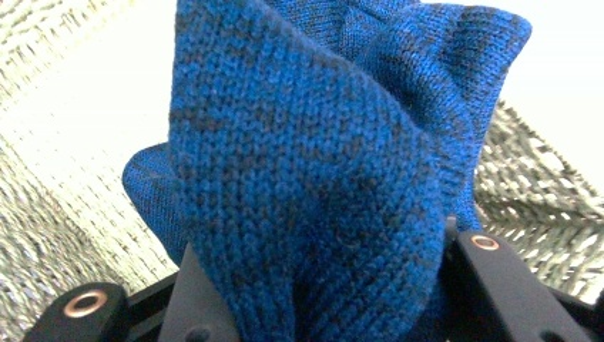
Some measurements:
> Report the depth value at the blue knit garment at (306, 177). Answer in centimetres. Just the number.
5.7
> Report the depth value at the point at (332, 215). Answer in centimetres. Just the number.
6.0
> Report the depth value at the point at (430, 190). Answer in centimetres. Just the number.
6.2
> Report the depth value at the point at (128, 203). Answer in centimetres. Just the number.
24.9
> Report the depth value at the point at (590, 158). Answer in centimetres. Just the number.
26.9
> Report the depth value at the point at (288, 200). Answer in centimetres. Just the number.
5.7
